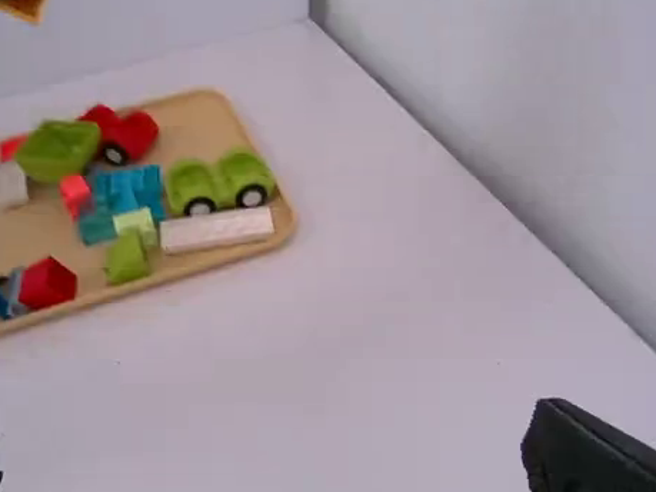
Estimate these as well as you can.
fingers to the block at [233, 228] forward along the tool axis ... 36 centimeters
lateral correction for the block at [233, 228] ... left
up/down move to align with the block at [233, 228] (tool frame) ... down 14 centimeters
